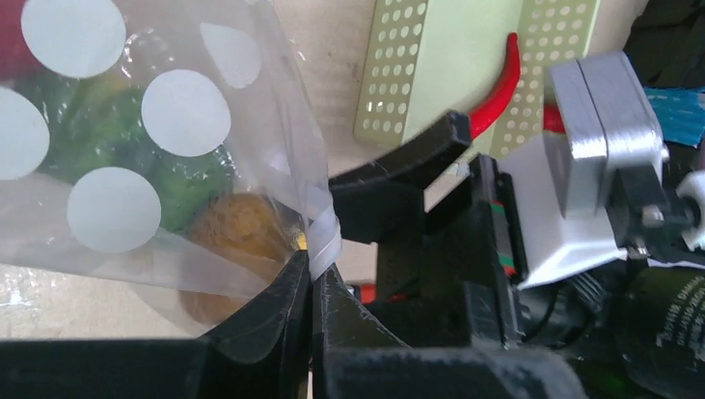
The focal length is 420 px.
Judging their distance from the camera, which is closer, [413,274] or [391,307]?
[391,307]

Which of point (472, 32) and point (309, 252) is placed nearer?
point (309, 252)

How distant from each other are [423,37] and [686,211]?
226 millimetres

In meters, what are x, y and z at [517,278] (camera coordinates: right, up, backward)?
(0.061, -0.029, -0.156)

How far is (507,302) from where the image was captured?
0.144m

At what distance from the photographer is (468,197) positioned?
20.0 centimetres

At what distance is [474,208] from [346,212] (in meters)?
0.073

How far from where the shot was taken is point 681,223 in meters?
0.123

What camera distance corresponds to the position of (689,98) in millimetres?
464

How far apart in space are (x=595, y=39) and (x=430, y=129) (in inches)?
19.42

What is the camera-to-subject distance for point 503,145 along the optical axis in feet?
1.570

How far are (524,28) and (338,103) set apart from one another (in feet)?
0.805

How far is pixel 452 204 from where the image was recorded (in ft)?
0.685

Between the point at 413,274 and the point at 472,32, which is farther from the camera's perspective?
the point at 472,32

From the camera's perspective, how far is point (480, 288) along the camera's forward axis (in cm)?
14.8

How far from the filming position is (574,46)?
41.9cm

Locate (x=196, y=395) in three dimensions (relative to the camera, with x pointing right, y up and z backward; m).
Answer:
(-0.012, -0.015, -0.032)

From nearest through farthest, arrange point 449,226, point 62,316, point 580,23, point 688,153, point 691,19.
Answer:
point 449,226 → point 62,316 → point 580,23 → point 688,153 → point 691,19

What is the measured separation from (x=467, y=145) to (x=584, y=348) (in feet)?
0.357

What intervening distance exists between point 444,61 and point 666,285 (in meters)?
0.304

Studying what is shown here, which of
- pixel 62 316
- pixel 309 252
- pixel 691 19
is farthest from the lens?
pixel 691 19

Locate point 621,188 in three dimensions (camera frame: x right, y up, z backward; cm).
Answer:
(7.8, 0.3, -12.4)

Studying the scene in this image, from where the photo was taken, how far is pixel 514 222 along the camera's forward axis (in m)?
0.166
